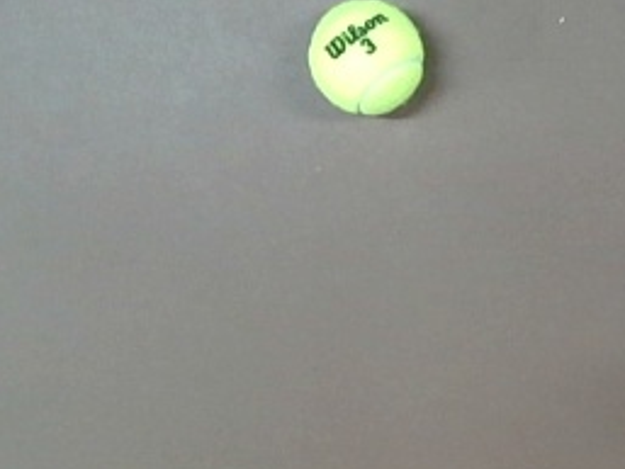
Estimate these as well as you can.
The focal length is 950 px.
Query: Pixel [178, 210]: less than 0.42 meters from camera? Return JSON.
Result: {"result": false}
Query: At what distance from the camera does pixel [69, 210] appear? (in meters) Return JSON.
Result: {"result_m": 0.678}
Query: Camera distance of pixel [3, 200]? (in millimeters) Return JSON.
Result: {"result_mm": 686}
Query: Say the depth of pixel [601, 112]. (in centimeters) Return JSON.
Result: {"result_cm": 59.6}
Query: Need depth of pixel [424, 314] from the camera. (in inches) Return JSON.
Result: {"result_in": 25.0}
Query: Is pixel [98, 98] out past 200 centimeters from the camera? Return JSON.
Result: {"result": false}
